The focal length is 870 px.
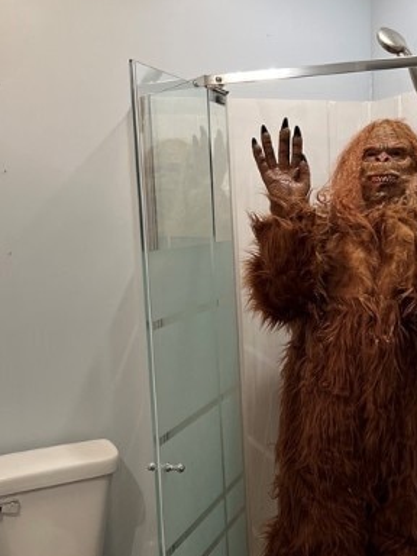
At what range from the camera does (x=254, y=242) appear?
2389 millimetres

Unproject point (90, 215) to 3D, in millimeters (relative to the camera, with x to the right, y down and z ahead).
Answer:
(-343, -183, 2559)

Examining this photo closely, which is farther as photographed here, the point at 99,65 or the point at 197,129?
the point at 99,65

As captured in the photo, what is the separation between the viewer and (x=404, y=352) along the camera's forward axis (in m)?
2.25

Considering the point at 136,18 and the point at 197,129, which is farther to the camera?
the point at 136,18

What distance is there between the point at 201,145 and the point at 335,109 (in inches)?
26.8

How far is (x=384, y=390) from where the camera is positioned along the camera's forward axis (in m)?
2.25

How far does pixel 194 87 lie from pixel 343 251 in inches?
23.1

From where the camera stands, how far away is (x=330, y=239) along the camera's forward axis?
232 cm

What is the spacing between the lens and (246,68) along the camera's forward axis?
9.29ft

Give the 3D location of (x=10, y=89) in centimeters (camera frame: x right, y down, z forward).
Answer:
(-54, -52, 243)

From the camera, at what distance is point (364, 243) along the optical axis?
231 centimetres

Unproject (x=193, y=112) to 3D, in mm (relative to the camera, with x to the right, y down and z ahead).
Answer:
(-36, -396, 2111)

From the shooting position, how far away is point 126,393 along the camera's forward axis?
262 cm

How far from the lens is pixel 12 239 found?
245cm

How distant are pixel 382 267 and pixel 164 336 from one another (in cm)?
69

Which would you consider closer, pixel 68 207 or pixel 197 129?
pixel 197 129

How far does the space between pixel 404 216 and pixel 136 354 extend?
0.90m

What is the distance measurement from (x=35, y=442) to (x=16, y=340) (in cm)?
30

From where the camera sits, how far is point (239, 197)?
8.95ft

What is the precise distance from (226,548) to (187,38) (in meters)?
1.51
